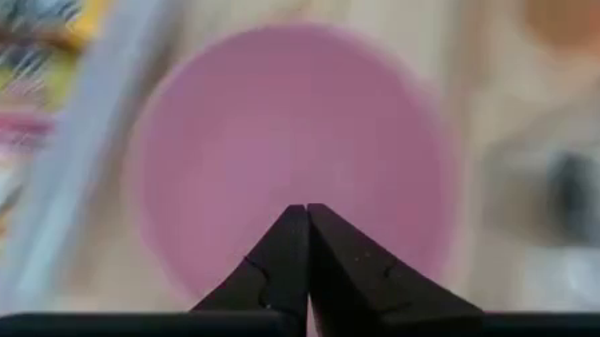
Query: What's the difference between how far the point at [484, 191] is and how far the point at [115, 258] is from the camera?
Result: 64 millimetres
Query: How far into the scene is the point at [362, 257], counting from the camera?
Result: 77 millimetres
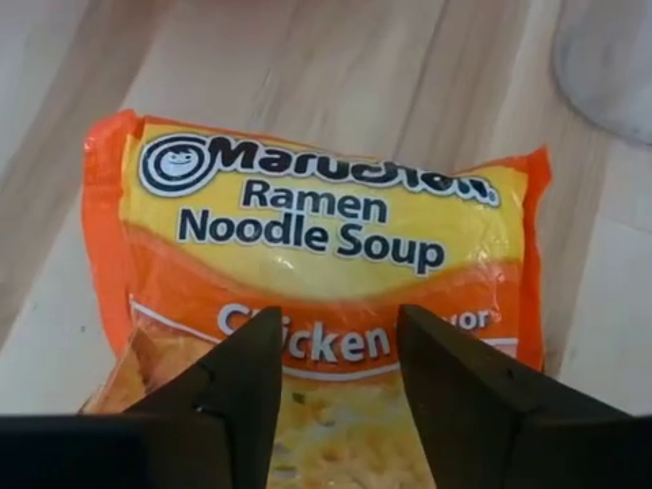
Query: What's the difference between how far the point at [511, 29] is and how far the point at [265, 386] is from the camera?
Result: 101 millimetres
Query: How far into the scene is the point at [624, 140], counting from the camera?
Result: 174 millimetres
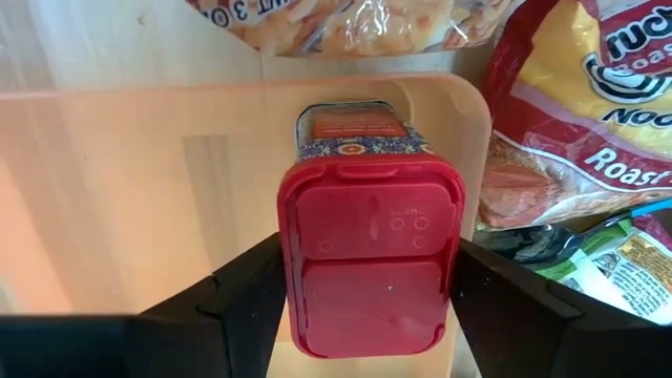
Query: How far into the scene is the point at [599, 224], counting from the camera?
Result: 172 millimetres
